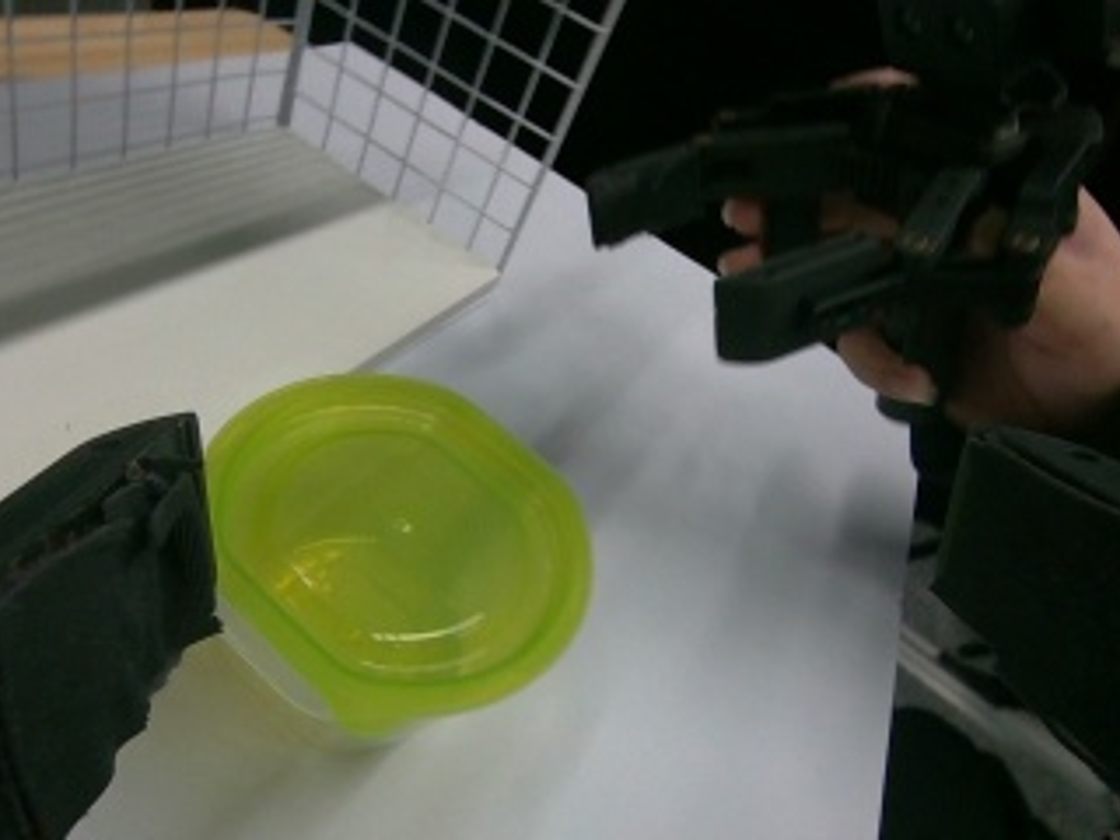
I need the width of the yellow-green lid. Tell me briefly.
Around 4.0 in, I'd say.

